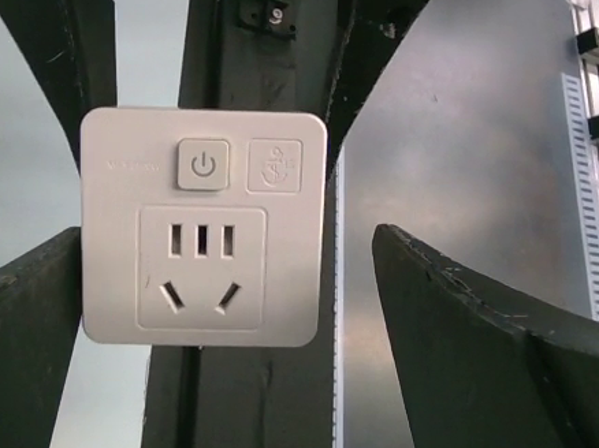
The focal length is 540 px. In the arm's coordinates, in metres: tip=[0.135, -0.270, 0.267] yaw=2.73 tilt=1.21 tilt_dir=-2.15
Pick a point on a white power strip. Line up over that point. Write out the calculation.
White power strip: at (203, 200)
Where the gripper would land: (230, 240)
Gap right in the picture ≈ -0.016 m
Gap up in the picture ≈ 0.004 m
Picture right, in the arm's axes = (cos(yaw), sin(yaw)) = (cos(2.73), sin(2.73)) = (-0.916, 0.400)
Picture up, in the arm's axes = (-sin(yaw), cos(yaw)) = (-0.400, -0.916)
Move = gap right × picture right + gap up × picture up = -0.016 × (-0.916, 0.400) + 0.004 × (-0.400, -0.916) = (0.013, -0.010) m
New position = tip + move = (0.135, -0.270) + (0.013, -0.010) = (0.148, -0.280) m
Length of the move = √(0.013² + (-0.010)²) = 0.016 m
Lined up to begin with (within 0.02 m)? 0.016 < 0.02, so yes
